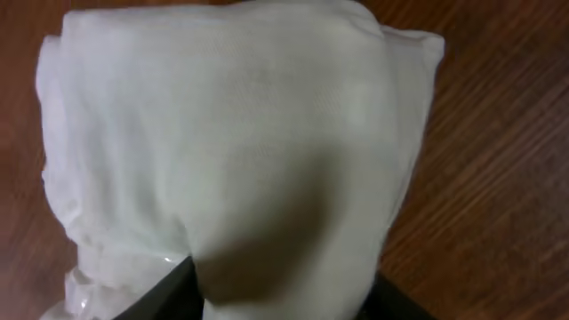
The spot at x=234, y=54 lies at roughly 0.10 metres from the camera.
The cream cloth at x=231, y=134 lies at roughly 0.10 metres from the camera.
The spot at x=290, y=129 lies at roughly 0.09 metres from the camera.
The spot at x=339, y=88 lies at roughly 0.09 metres from the camera.
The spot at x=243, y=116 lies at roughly 0.10 metres from the camera.
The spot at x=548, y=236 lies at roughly 0.09 metres from the camera.
